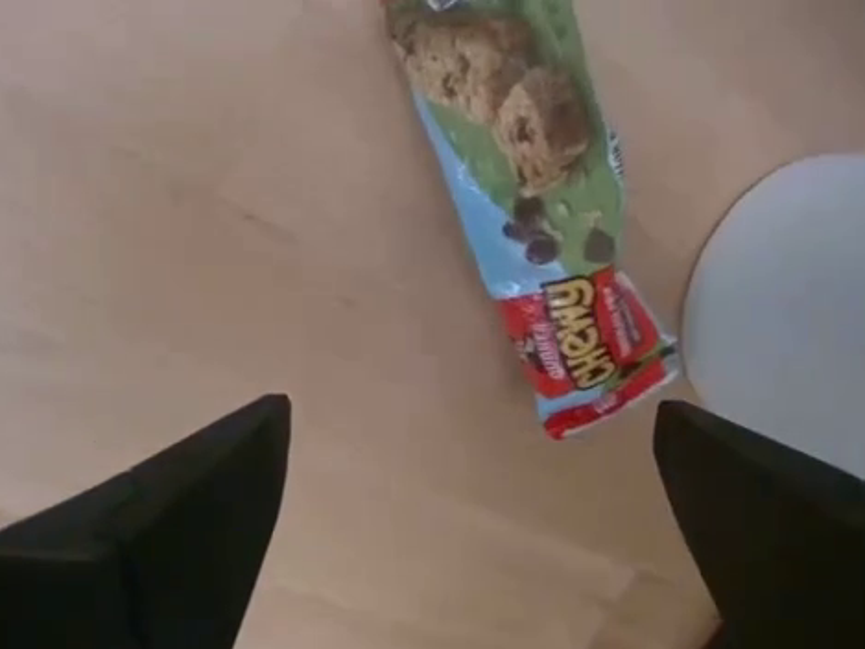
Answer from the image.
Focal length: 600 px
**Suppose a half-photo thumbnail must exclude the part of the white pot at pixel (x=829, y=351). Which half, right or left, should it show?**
left

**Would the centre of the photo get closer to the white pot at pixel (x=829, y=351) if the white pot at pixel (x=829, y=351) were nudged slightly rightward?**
no

